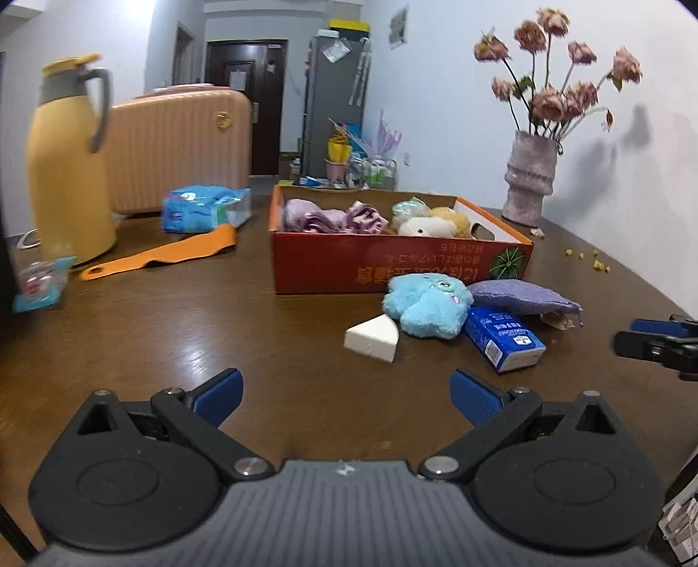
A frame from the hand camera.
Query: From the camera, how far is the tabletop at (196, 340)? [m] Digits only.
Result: 0.267
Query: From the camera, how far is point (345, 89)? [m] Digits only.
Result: 2.677
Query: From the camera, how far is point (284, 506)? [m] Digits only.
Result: 0.047
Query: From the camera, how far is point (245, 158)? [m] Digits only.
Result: 0.556
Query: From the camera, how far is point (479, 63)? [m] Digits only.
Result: 1.109
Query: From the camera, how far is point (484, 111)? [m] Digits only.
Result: 1.155
